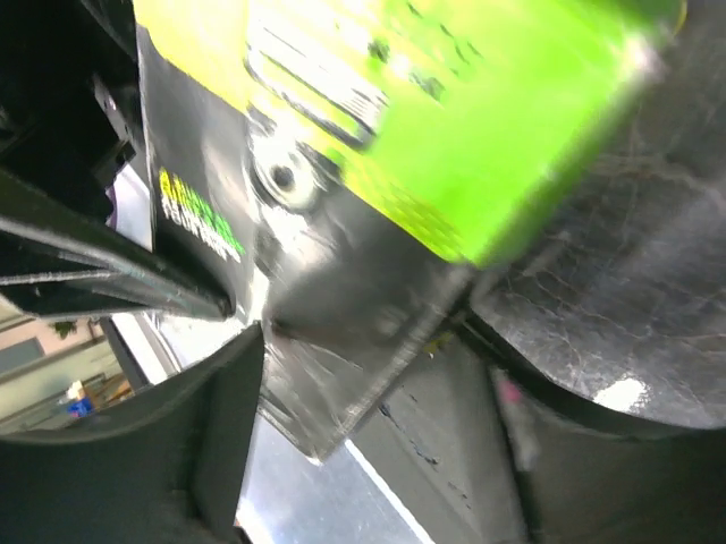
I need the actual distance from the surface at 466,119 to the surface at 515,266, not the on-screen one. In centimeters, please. 7.7
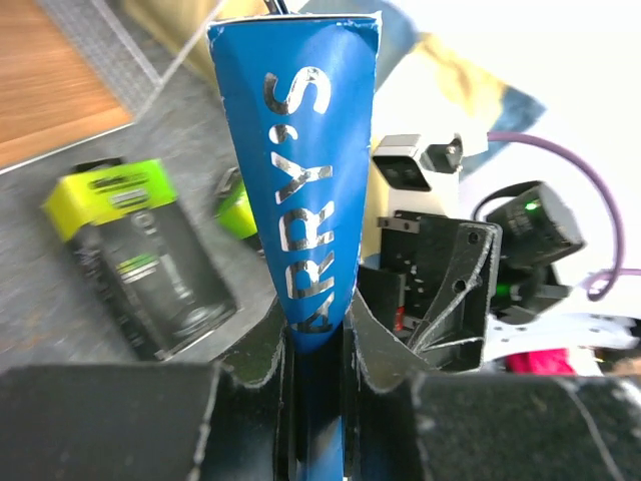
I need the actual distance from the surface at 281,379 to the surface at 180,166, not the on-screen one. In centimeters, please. 47.7
